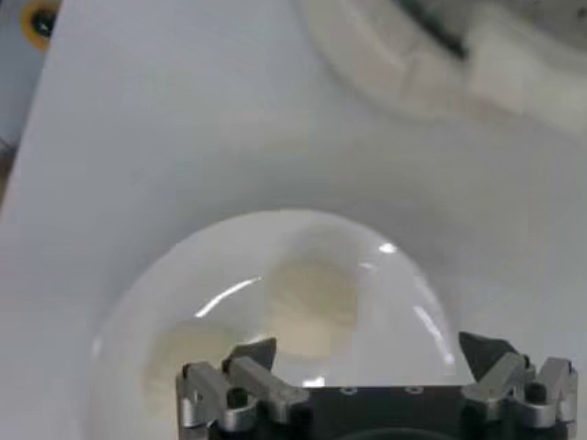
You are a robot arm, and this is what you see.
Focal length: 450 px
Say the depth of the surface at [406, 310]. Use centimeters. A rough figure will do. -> 40 cm
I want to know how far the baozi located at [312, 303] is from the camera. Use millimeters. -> 393 mm
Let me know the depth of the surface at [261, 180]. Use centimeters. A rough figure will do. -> 39 cm
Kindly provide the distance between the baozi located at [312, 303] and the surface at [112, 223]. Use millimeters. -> 172 mm
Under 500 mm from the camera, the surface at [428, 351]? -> Yes
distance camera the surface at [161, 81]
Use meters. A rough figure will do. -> 0.38 m
